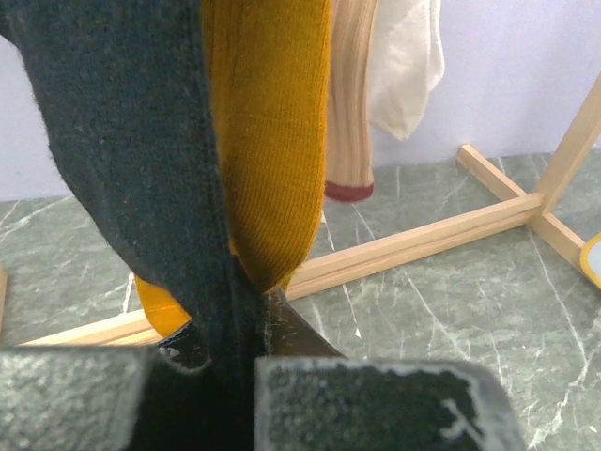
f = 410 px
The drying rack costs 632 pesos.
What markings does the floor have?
The floor has pale, marble-like veins running across it.

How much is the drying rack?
632 pesos

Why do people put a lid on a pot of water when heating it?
A lid traps heat so the water boils faster.

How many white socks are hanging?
There is one white sock hanging.

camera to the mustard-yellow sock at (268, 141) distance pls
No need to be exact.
9 cm

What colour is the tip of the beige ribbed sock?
Dark red

